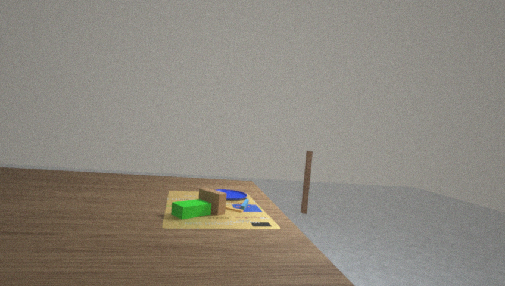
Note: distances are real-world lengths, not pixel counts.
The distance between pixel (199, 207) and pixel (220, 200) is 2.7 inches.
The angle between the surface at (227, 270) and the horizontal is 0 degrees.
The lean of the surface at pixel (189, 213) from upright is 0 degrees.
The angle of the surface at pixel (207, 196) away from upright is 0 degrees.
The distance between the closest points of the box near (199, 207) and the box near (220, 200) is 0.3 inches.
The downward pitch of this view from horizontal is 2 degrees.
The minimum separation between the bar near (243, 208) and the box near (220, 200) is 3.0 inches.
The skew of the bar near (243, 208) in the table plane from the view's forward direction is 7 degrees.
